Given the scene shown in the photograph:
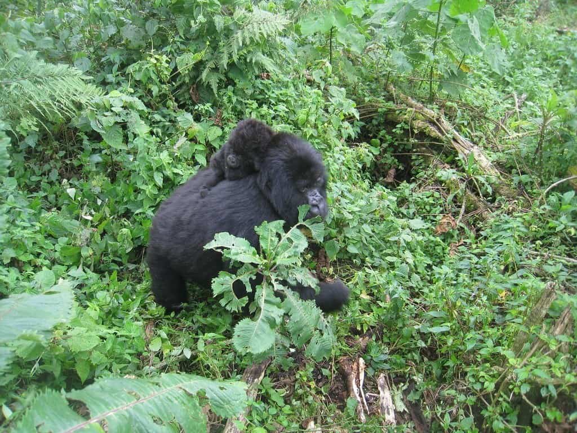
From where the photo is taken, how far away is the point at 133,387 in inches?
84.2

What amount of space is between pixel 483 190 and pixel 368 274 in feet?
5.99

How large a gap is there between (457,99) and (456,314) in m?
3.77

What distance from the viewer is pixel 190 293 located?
163 inches

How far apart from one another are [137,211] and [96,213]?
1.17 feet

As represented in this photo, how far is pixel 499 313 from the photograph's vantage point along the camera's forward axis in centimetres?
344

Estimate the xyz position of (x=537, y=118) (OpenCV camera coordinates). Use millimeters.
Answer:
(2604, -1027, 5137)

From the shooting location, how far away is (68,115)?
454cm

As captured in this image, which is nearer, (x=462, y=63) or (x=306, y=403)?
(x=306, y=403)

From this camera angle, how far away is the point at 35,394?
2.22m

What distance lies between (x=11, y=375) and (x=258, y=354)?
1.30 metres

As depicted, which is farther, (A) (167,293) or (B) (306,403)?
(A) (167,293)

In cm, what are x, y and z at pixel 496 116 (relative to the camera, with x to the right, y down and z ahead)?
(258, -123, 611)

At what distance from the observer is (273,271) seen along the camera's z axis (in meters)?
3.14

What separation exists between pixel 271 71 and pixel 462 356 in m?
3.42

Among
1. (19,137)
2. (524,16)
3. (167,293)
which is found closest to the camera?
(167,293)

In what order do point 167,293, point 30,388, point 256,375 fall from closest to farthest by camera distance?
point 30,388
point 256,375
point 167,293

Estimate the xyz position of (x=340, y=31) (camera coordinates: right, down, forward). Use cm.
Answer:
(60, -216, 577)

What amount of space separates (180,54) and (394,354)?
3558 mm

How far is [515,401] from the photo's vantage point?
2.65 meters

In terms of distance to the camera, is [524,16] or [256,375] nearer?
[256,375]

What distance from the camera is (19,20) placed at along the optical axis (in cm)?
454

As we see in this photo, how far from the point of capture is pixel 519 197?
4.81 meters
